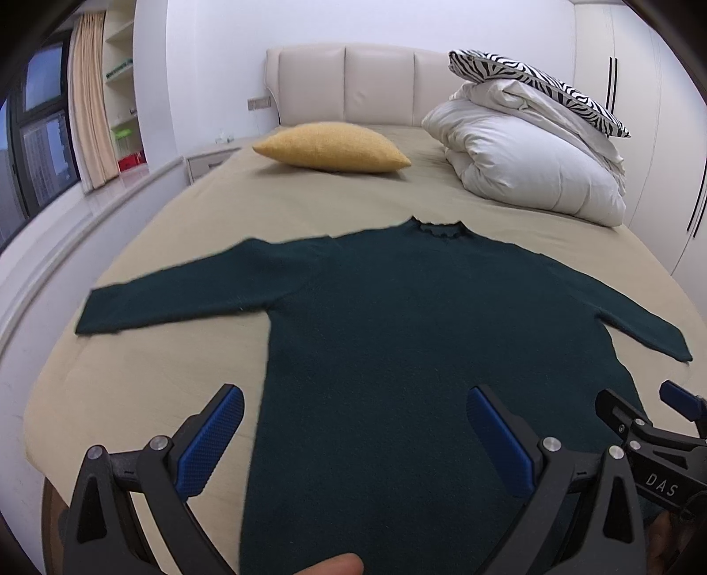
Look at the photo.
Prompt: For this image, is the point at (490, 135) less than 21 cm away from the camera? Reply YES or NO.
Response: NO

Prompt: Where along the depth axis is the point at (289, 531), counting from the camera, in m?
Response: 0.146 m

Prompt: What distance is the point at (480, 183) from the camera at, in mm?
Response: 590 mm

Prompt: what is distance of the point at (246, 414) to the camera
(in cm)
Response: 22.0 cm

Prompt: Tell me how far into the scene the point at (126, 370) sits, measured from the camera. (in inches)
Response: 9.3 in

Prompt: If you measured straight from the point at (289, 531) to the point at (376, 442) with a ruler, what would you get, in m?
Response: 0.105 m

